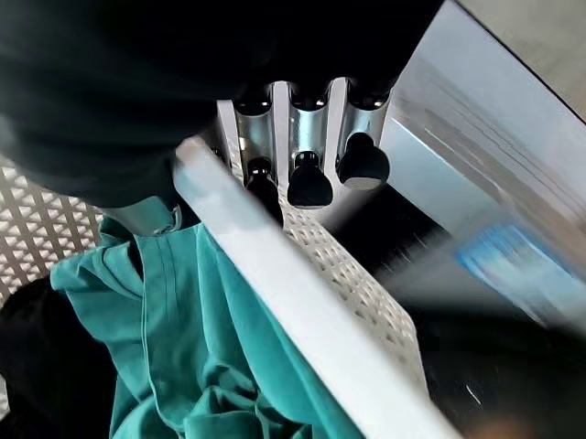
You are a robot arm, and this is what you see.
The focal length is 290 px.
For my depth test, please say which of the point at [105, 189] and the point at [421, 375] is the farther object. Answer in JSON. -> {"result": "point at [421, 375]"}
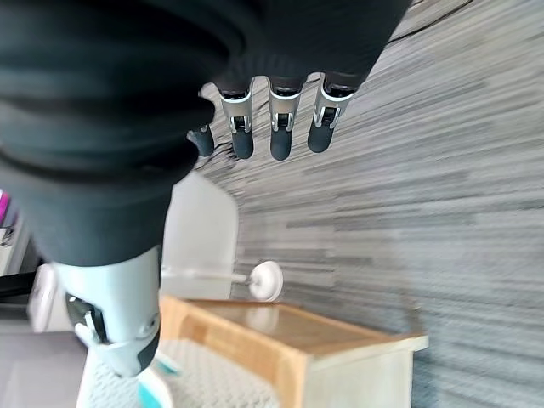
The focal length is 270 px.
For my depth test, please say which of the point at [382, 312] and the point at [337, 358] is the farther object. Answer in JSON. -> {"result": "point at [382, 312]"}
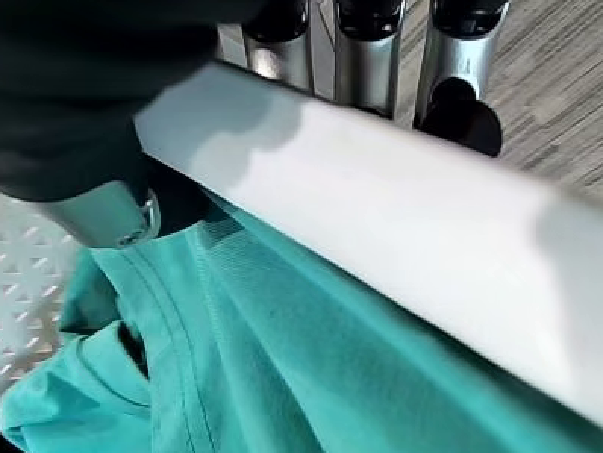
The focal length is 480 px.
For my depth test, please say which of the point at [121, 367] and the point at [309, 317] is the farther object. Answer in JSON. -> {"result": "point at [121, 367]"}
